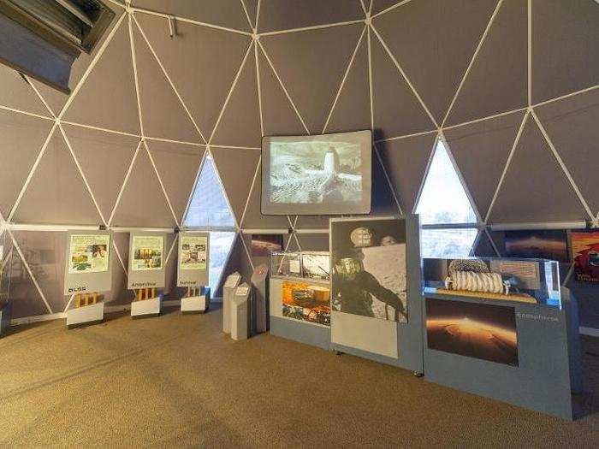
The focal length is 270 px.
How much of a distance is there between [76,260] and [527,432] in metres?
7.68

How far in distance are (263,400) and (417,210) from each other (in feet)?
18.2

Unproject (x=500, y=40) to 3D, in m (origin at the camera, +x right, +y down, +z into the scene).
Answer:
(3.47, -3.19, 4.74)

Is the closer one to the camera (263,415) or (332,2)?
(263,415)

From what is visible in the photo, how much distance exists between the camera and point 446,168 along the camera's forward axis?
643 centimetres

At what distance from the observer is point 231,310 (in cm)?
519

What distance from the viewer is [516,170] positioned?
5.40 meters

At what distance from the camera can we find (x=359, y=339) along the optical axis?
13.3ft

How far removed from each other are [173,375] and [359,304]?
2.76 meters

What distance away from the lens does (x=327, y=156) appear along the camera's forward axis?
688cm

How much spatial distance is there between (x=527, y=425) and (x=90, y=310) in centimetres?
749

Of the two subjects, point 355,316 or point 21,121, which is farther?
point 21,121

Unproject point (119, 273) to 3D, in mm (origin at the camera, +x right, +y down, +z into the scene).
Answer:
(-4532, 1227, 6891)

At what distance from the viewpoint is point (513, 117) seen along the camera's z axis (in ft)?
17.2

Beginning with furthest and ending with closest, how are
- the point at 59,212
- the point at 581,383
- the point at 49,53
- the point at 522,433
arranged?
the point at 59,212 > the point at 581,383 > the point at 522,433 > the point at 49,53

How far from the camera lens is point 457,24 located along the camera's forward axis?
4.90 metres

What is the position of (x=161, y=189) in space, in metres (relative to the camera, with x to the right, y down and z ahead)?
(-3.66, -0.93, 7.25)

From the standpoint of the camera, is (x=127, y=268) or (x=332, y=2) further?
(x=127, y=268)

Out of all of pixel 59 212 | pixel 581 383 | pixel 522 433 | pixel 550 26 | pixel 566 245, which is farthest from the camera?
pixel 59 212

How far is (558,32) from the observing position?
423 centimetres

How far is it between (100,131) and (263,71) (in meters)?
4.03

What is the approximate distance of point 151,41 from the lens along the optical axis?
5734 mm

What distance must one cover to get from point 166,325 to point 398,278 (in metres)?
4.91
